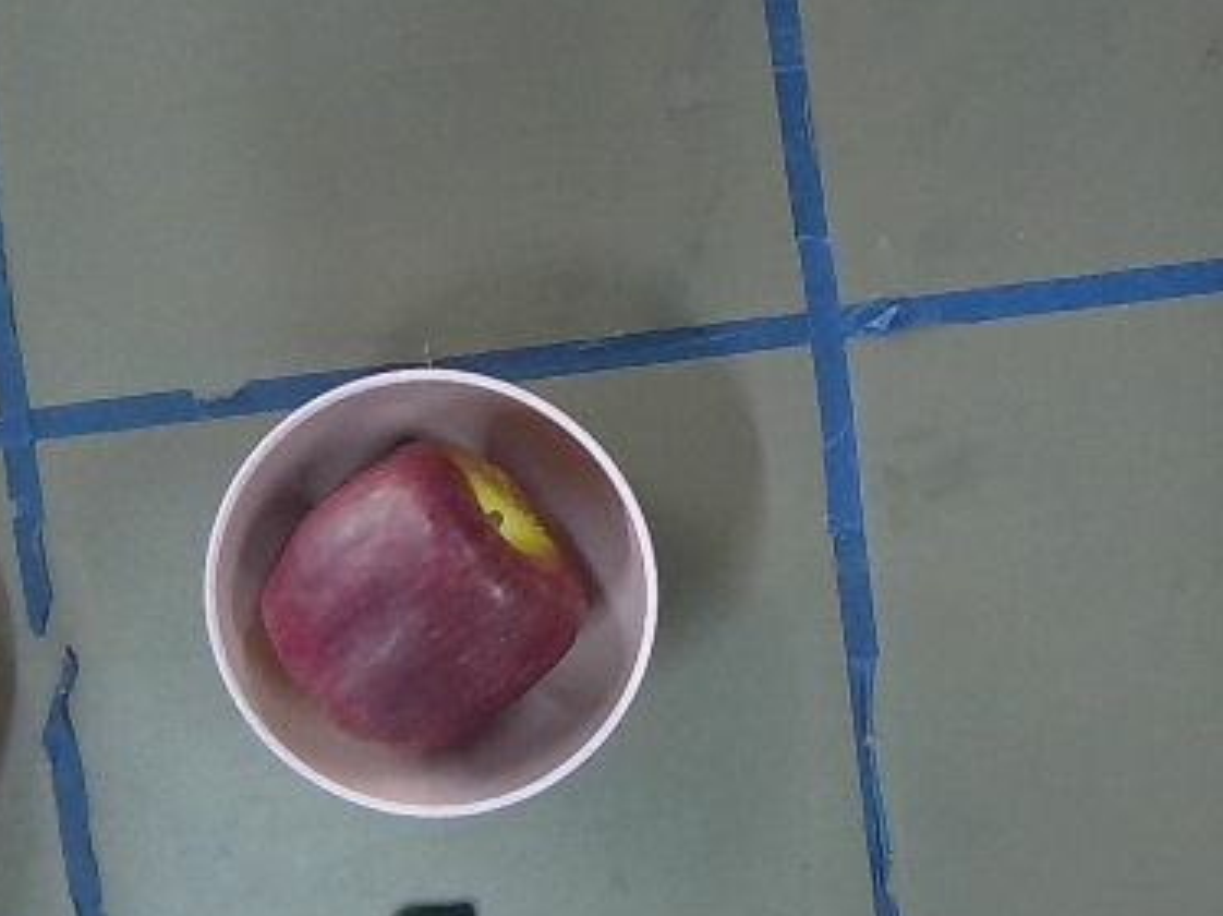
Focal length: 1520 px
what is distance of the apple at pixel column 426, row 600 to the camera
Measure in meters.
The apple at pixel column 426, row 600 lies at roughly 0.390 m from the camera.
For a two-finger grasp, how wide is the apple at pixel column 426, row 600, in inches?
The breadth of the apple at pixel column 426, row 600 is about 3.0 in.
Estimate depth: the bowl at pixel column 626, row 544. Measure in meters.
The estimated depth of the bowl at pixel column 626, row 544 from the camera is 0.434 m.
